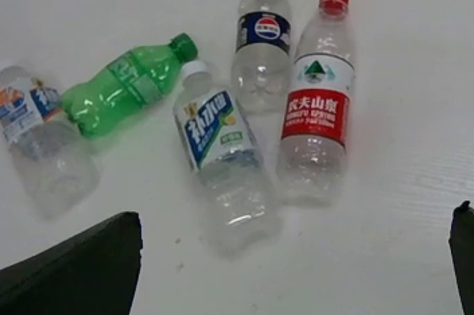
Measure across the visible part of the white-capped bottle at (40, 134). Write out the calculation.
Physical size ≈ 6.8 cm
Edges: (9, 149), (68, 121)
Size in pixels = √((68 - 9)² + (149 - 121)²) = 65 px
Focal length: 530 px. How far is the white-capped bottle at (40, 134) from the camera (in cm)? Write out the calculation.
Depth = focal length · physical size / size in pixels = 530 · 6.8 / 65 = 55.4 cm
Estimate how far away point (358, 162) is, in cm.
53.7
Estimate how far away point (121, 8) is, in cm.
67.3
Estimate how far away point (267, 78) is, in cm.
54.0
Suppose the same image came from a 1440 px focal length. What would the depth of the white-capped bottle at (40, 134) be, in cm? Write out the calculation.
Depth = focal length · physical size / size in pixels = 1440 · 6.8 / 65 = 150.6 cm
